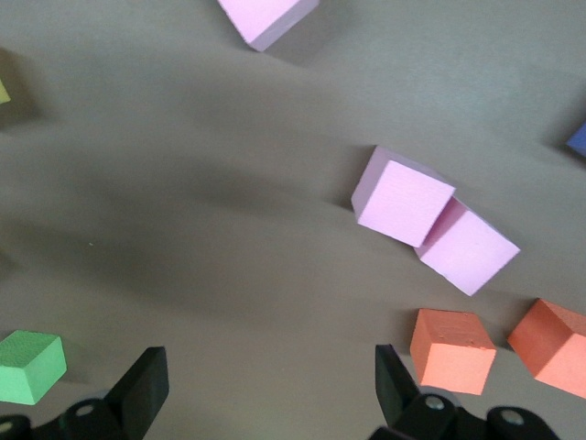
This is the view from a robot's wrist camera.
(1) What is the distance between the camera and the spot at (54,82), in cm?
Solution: ~35cm
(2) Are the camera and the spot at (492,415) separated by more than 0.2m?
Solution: No
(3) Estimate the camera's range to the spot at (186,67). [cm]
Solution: ~33cm
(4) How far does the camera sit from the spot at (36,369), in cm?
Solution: ~43cm
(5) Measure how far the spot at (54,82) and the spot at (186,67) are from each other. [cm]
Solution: ~14cm
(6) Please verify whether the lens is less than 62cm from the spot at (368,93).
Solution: Yes
